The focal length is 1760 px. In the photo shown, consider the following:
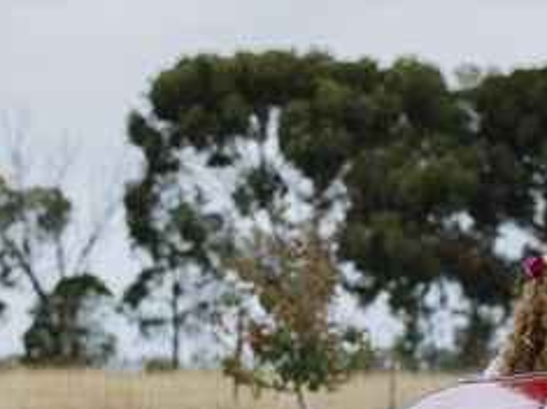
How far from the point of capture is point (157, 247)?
162ft

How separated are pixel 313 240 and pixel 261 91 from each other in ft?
83.8

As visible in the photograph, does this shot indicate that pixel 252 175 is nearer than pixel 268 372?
No

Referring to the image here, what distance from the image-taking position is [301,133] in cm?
4757

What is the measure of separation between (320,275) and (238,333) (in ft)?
4.20

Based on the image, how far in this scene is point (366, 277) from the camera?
155 feet

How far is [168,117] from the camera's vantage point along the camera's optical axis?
49220mm

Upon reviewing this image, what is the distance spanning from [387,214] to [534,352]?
3883cm

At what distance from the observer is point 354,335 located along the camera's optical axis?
2242cm

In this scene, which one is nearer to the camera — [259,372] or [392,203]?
[259,372]

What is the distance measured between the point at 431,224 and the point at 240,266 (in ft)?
80.4

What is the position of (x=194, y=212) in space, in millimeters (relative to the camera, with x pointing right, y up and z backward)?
(-2193, -226, -48697)

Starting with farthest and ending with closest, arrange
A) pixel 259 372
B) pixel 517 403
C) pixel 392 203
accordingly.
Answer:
pixel 392 203 → pixel 259 372 → pixel 517 403

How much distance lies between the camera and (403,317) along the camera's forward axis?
4526 centimetres

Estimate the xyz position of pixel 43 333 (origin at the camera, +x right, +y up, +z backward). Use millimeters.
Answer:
(-5789, -3246, -44125)

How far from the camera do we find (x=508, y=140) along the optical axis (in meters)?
49.0

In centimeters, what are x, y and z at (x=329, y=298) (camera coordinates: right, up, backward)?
(72, -121, -2256)

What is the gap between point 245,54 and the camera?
1935 inches

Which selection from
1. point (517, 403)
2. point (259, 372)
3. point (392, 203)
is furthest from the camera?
point (392, 203)

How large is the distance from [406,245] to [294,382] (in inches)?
937

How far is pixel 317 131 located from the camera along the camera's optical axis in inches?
1871

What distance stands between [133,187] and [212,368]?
16.5 meters
